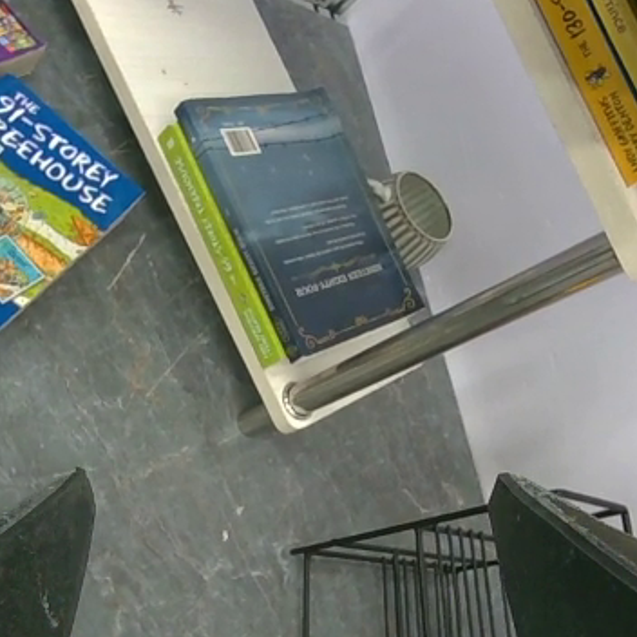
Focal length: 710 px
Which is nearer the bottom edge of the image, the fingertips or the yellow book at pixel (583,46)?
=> The fingertips.
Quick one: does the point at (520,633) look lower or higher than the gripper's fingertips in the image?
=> Lower.
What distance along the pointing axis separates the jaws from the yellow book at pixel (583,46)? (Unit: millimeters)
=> Roughly 262 millimeters.
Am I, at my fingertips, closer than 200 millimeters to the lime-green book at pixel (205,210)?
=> No.
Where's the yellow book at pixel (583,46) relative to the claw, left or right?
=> Right.
